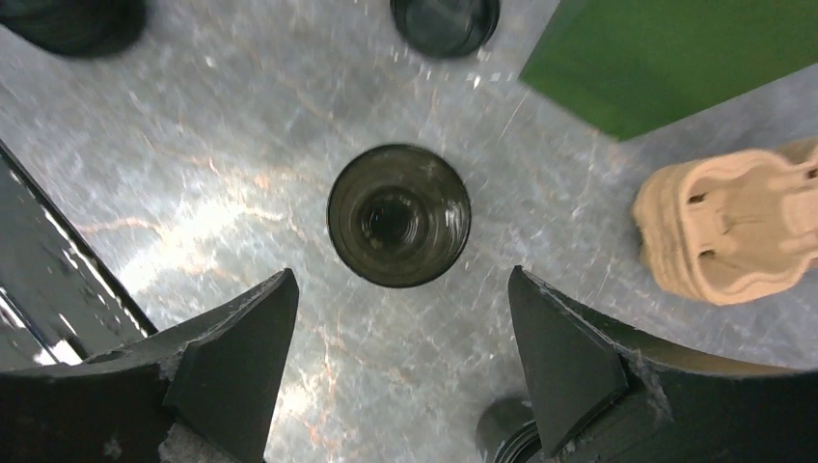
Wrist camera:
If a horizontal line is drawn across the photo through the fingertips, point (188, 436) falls below it.
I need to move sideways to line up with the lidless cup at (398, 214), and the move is 0.2 inches to the left.
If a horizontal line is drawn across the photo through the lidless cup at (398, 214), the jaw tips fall below it.
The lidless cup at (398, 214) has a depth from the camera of 13.5 inches.
